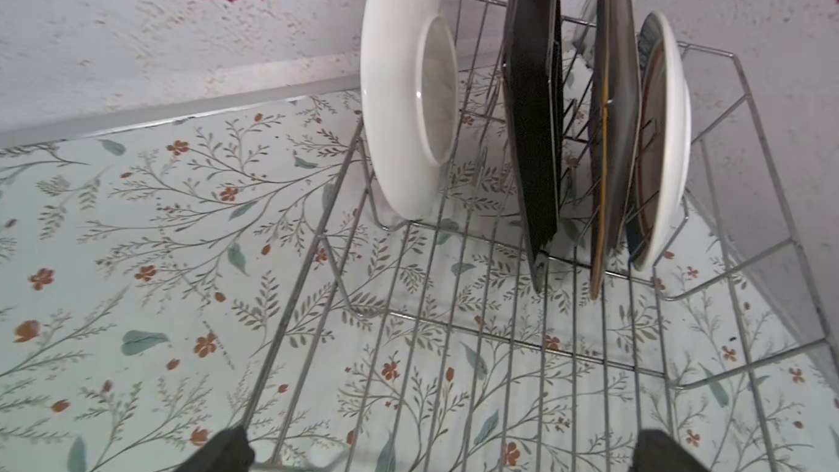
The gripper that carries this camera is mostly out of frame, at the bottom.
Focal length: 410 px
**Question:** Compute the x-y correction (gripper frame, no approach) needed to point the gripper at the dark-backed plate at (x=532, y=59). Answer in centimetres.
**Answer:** Move the gripper 4.6 centimetres right and 6.2 centimetres up.

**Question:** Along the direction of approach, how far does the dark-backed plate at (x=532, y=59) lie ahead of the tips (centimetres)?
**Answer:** Still 15.6 centimetres.

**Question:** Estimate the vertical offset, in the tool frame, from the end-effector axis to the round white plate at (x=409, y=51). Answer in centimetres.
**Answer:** Move 5.7 centimetres up.

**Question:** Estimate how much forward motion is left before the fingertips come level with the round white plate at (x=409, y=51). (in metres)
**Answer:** Approx. 0.236 metres.

